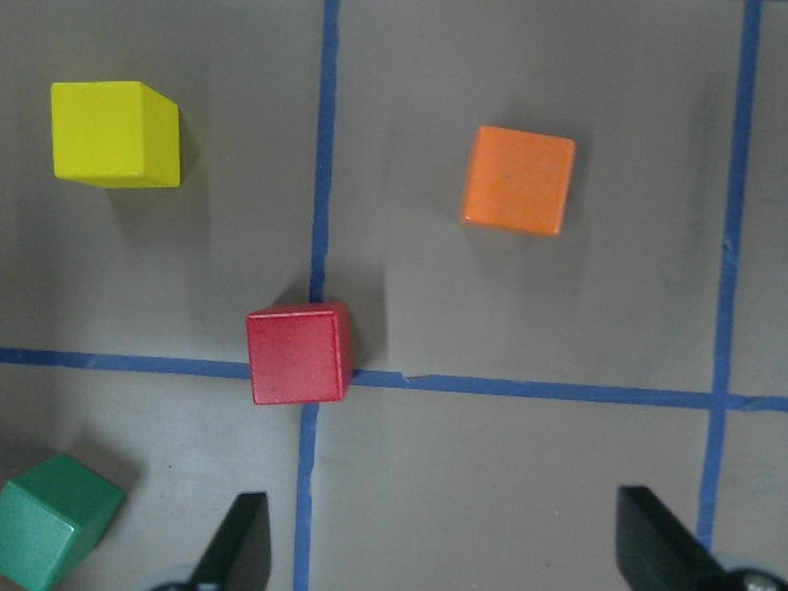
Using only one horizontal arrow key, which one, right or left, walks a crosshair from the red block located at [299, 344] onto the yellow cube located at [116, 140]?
left
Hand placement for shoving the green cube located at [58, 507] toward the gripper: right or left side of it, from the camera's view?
left
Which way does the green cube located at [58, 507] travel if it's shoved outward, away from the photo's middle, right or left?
left
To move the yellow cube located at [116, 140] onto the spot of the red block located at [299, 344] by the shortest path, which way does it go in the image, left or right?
right
